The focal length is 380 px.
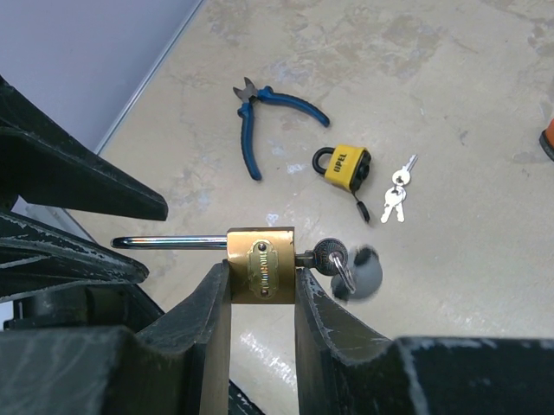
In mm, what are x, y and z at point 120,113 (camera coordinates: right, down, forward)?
(-280, -168, 667)

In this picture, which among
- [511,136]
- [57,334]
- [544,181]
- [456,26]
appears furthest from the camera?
[456,26]

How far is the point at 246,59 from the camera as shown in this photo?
0.558m

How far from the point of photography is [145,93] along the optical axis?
2.042ft

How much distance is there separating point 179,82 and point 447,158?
416 millimetres

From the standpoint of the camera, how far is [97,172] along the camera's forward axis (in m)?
0.151

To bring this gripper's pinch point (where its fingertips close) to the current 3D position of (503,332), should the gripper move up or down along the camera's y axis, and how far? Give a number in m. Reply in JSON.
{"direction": "down", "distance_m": 0.085}

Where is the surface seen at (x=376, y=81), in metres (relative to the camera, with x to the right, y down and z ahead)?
(0.121, -0.154, 0.464)

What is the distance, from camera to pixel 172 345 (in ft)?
0.230

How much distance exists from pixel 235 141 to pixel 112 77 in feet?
0.957

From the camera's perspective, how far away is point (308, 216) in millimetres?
447

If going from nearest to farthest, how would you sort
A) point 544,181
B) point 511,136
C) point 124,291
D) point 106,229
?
point 544,181 → point 511,136 → point 124,291 → point 106,229

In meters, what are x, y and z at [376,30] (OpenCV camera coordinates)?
(0.128, -0.227, 0.485)

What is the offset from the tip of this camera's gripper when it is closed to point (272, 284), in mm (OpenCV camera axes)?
(3, 1, -6)

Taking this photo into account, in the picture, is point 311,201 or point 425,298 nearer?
point 425,298

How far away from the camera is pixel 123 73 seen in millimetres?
653

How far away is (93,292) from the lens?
1.496 ft

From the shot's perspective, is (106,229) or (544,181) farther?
(106,229)

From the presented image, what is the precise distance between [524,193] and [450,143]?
8.7 centimetres

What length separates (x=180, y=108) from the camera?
0.581 meters

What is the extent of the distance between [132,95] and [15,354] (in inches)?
28.05

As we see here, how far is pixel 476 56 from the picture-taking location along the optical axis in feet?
1.393

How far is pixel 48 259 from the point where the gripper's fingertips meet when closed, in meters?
0.088

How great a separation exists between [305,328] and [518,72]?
1.412ft

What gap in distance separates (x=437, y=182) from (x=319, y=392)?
374mm

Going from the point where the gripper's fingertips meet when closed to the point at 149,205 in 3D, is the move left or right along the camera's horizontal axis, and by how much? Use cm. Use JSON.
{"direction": "left", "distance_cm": 5.1}
